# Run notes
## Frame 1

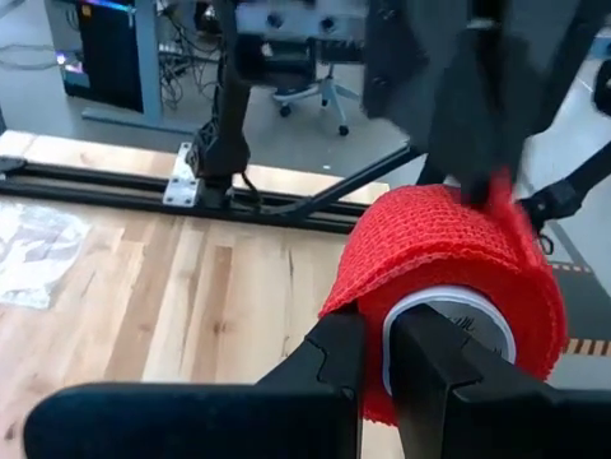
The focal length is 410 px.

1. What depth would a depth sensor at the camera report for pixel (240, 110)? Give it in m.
0.593 meters.
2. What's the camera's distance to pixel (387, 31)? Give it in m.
0.133 meters.
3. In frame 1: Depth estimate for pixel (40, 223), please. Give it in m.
0.660 meters.
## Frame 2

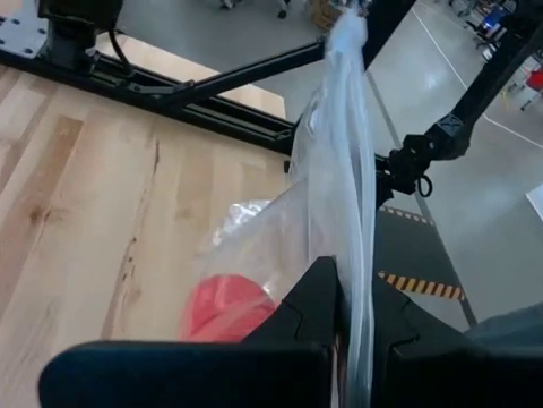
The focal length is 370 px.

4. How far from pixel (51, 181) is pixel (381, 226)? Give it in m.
1.691 meters.
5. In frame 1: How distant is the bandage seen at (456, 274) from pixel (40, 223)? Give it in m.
0.725 meters.
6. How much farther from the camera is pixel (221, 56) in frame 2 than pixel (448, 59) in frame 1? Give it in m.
2.195 meters.
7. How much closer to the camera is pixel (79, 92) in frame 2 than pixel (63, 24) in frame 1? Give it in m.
1.575 meters.
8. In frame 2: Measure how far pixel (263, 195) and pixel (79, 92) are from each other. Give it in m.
0.293 meters.
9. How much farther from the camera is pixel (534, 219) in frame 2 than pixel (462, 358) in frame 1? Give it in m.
2.917 meters.
